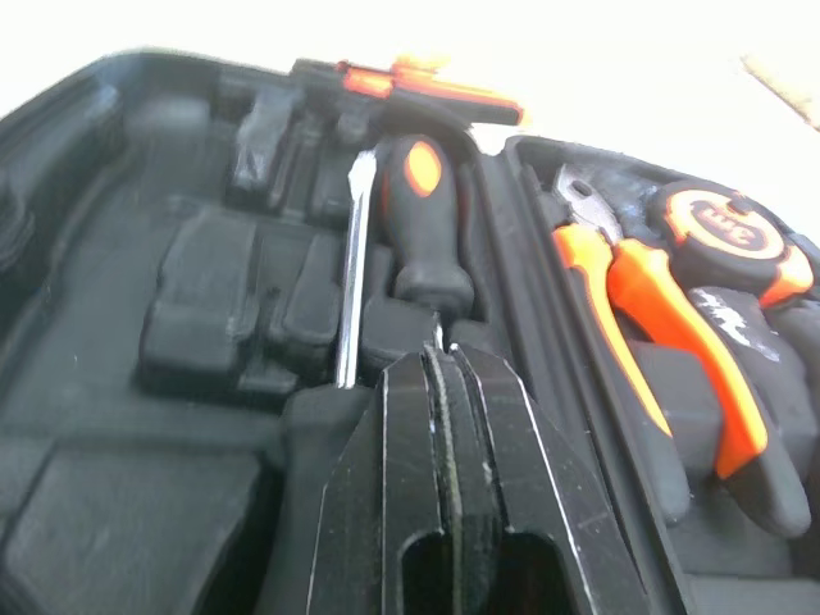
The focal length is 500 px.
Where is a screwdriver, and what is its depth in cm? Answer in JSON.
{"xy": [419, 204], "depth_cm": 16.6}
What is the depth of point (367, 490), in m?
0.061
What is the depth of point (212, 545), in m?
0.085
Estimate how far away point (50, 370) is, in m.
0.110
